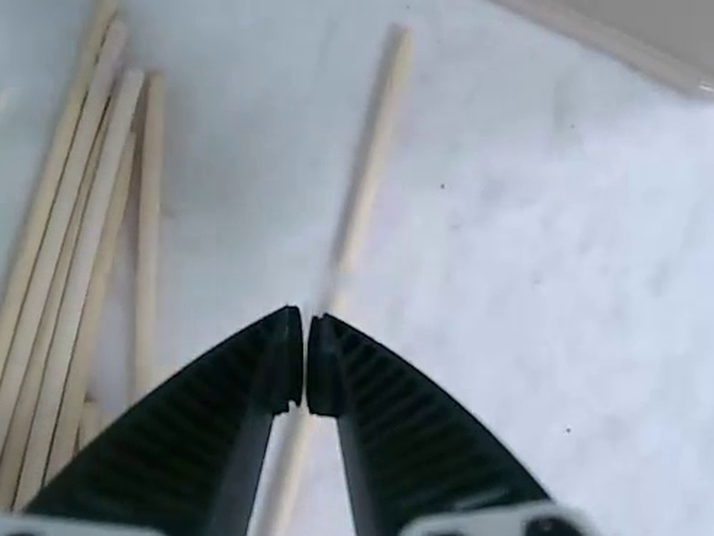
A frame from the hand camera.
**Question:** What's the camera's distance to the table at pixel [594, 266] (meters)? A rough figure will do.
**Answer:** roughly 0.19 m

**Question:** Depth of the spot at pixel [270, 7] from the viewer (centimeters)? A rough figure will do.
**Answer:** roughly 20 cm

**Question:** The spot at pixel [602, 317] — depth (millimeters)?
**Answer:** roughly 193 mm

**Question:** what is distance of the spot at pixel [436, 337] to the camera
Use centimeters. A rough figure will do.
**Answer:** roughly 19 cm

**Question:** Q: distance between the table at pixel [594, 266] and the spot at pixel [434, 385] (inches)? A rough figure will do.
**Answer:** roughly 4 in

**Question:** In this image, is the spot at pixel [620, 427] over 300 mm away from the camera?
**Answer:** no

